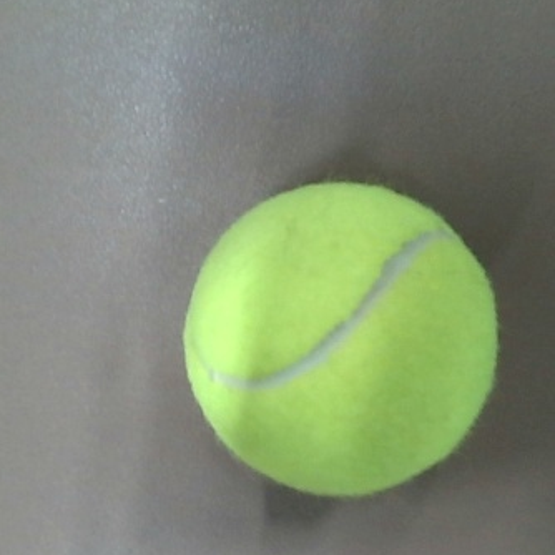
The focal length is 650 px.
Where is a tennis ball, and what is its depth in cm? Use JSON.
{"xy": [341, 329], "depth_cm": 12.5}
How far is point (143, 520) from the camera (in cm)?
19.2
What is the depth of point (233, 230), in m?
0.139
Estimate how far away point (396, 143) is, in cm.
14.6
